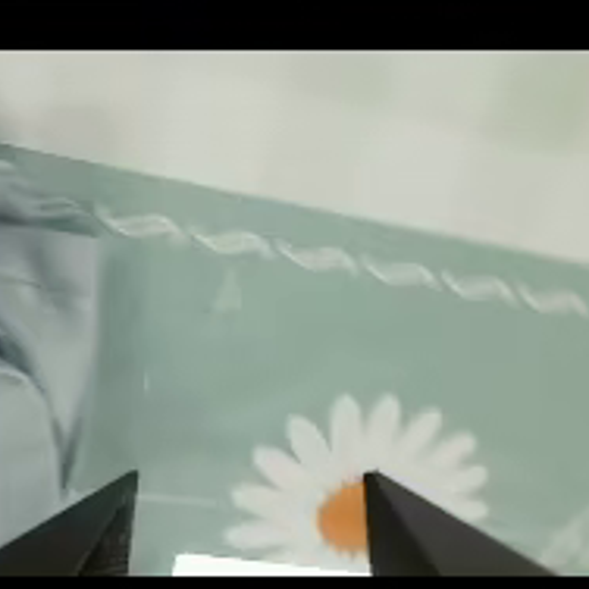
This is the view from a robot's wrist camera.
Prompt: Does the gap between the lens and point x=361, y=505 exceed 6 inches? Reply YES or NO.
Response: YES.

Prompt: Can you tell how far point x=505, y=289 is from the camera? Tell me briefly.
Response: 12.1 inches from the camera.

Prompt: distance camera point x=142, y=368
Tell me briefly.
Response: Maybe 11.1 inches.

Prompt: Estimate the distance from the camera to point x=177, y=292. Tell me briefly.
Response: 11.0 inches, roughly.

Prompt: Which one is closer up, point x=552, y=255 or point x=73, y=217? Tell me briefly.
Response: point x=73, y=217

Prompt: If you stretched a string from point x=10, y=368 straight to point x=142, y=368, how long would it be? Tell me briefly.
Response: Somewhere around 2.0 inches.

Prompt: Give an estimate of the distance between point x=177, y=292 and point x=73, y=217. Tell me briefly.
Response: About 1.9 inches, straight-line.

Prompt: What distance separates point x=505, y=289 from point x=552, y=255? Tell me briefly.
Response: Straight line: 0.9 inches.

